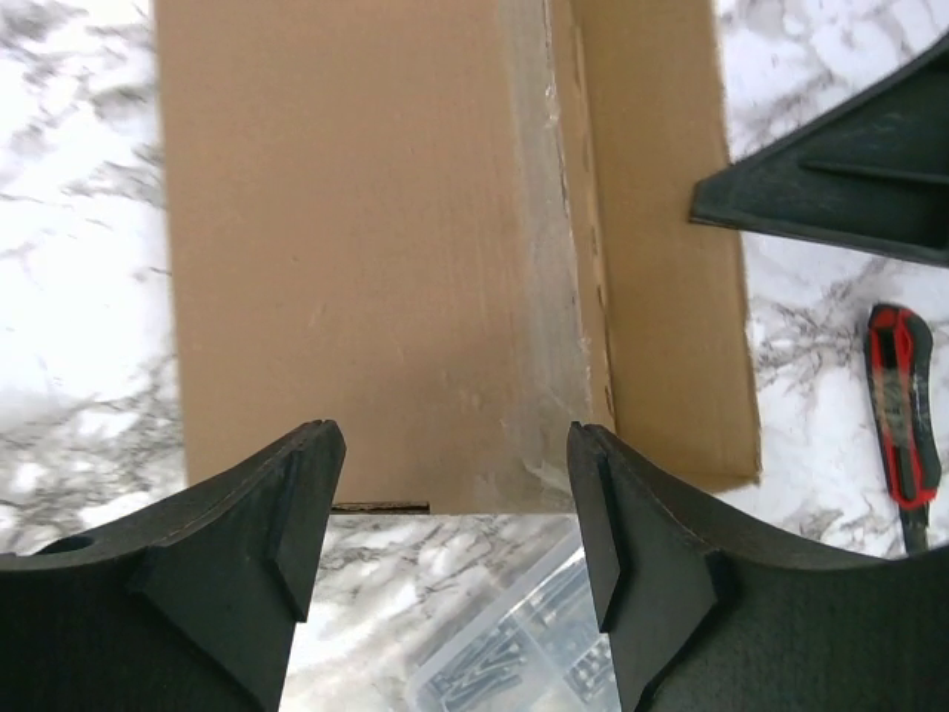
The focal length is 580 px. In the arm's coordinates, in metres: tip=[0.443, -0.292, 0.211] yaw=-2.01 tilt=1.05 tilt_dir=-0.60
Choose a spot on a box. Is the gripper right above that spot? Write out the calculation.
Box: pixel (358, 126)
Spot straight below the gripper: (376, 446)
Gap right in the image ≈ -0.023 m
Gap up in the image ≈ 0.128 m
Image right, in the arm's axes = (cos(yaw), sin(yaw)) = (cos(-2.01), sin(-2.01)) = (-0.425, -0.905)
Image up, in the arm's axes = (-sin(yaw), cos(yaw)) = (0.905, -0.425)
Move = gap right * image right + gap up * image up = -0.023 * (-0.425, -0.905) + 0.128 * (0.905, -0.425) = (0.126, -0.034) m
New position = tip + move = (0.443, -0.292) + (0.126, -0.034) = (0.569, -0.326) m
Length of the move = sqrt(0.126^2 + (-0.034)^2) = 0.131 m
Lined up (within 0.02 m)? 0.131 >= 0.02, so no
